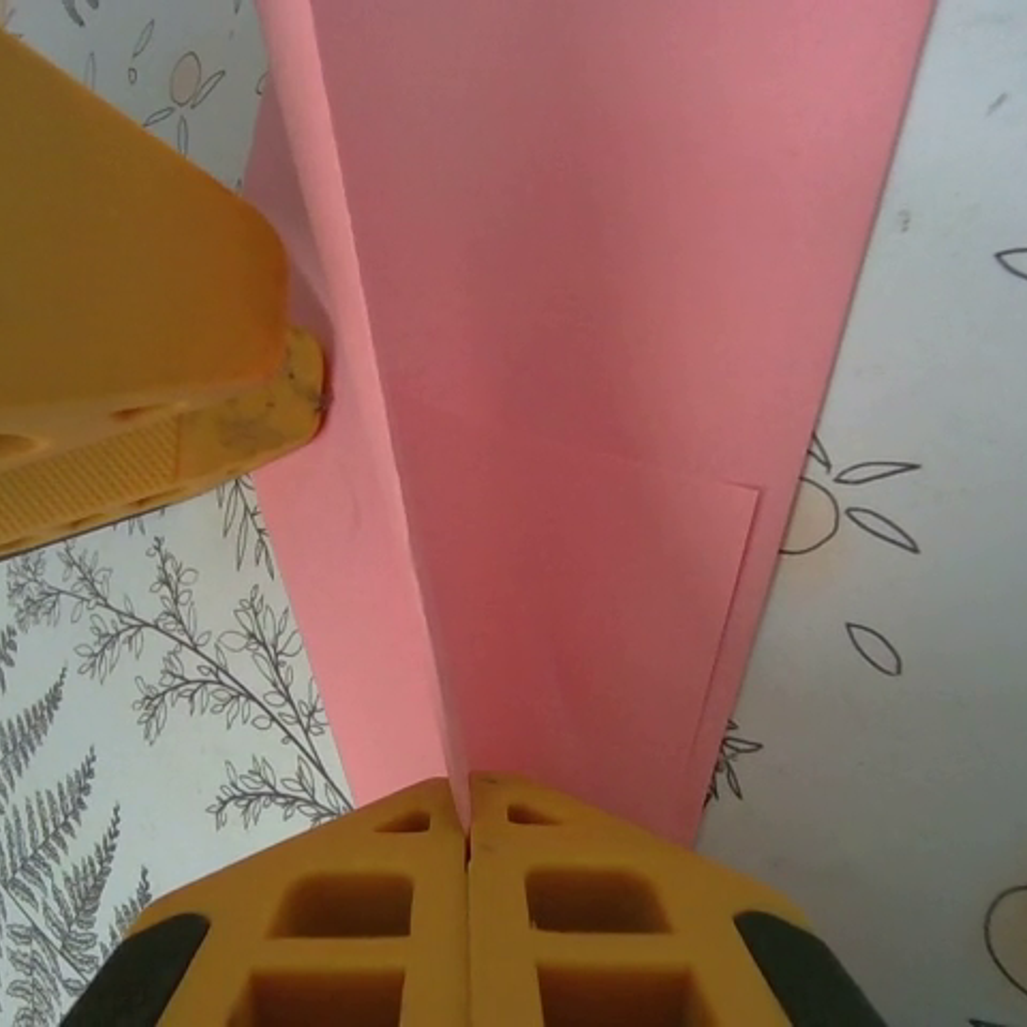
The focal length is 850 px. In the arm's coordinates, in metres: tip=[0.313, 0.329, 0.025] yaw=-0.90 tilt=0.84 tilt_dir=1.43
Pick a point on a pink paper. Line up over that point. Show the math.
Pink paper: at (593, 212)
Where the gripper would land: (520, 802)
Offset right in the picture ≈ 0.014 m
Offset up in the picture ≈ 0.069 m
Picture right, in the arm's axes = (cos(yaw), sin(yaw)) = (cos(-0.90), sin(-0.90)) = (0.622, -0.783)
Picture up, in the arm's axes = (-sin(yaw), cos(yaw)) = (0.783, 0.622)
Move = offset right × picture right + offset up × picture up = 0.014 × (0.622, -0.783) + 0.069 × (0.783, 0.622) = (0.063, 0.032) m
Goal = tip + move = (0.313, 0.329) + (0.063, 0.032) = (0.376, 0.361) m
Distance to move = √(0.063² + 0.032²) = 0.071 m
Lined up to begin with (within 0.02 m)? 0.071 ≥ 0.02, so no
